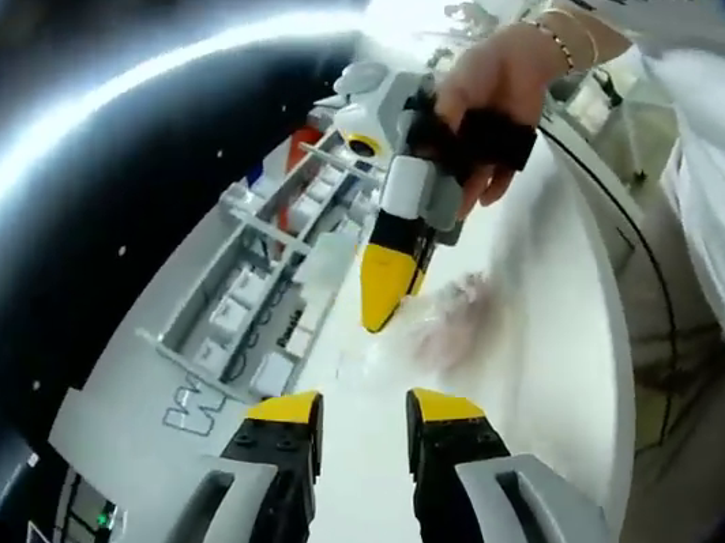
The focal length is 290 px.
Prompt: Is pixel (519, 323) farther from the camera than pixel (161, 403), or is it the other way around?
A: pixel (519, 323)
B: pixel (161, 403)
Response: B

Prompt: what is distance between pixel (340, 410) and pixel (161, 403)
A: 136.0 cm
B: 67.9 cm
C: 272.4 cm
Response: C

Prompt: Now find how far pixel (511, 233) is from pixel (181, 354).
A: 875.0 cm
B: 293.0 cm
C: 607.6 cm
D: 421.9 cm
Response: B

